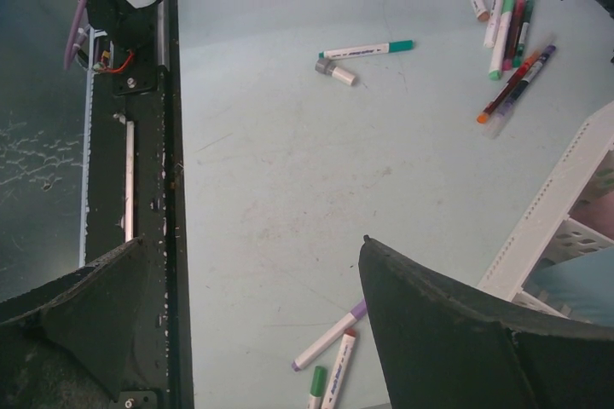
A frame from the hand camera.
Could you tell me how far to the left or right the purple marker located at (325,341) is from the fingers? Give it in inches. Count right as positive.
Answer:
+3.1
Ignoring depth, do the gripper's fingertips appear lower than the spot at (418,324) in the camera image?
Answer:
no
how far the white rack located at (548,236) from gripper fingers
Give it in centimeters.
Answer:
32.0
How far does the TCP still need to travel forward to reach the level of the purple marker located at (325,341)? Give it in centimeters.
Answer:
6.1
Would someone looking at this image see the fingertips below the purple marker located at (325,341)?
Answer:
no
